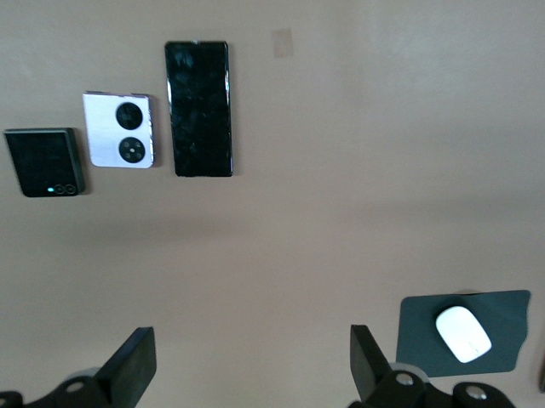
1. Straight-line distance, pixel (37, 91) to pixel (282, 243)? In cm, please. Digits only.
35.2
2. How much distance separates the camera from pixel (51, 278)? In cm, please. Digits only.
45.9
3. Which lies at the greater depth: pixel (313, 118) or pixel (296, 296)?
pixel (296, 296)
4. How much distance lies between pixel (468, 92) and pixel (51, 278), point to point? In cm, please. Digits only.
60.7
